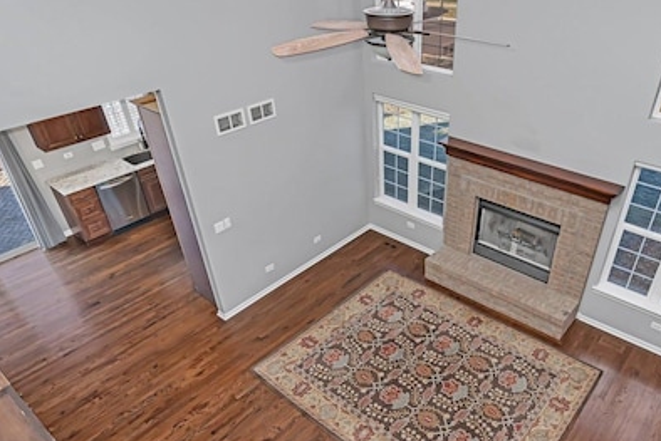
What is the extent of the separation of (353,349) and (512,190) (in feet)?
8.51

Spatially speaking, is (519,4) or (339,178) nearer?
(519,4)

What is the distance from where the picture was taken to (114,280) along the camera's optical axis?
7087mm

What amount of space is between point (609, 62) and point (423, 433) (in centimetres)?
386

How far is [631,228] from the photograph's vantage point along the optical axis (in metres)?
4.67

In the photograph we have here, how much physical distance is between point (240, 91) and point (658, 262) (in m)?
4.73

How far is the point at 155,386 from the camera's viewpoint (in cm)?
530

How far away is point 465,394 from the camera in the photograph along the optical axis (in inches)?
186

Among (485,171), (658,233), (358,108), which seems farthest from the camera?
(358,108)

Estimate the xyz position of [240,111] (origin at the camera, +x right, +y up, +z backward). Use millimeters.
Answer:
(-895, 1116, -5407)

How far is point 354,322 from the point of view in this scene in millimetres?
5826

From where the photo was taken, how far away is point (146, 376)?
17.8 ft

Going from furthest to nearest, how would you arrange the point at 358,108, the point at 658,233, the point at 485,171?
1. the point at 358,108
2. the point at 485,171
3. the point at 658,233

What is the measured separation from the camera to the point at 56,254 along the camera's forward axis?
25.6 feet

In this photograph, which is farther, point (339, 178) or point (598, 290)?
point (339, 178)

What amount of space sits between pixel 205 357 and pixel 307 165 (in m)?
2.63

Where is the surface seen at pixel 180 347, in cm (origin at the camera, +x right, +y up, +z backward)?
(-170, -150, -578)

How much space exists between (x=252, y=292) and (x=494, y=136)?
11.6 feet

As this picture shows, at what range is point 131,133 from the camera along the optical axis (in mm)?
8585

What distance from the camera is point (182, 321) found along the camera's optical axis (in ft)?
20.3

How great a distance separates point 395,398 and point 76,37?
415 centimetres

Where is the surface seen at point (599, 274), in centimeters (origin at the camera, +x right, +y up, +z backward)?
(307, -60, -509)
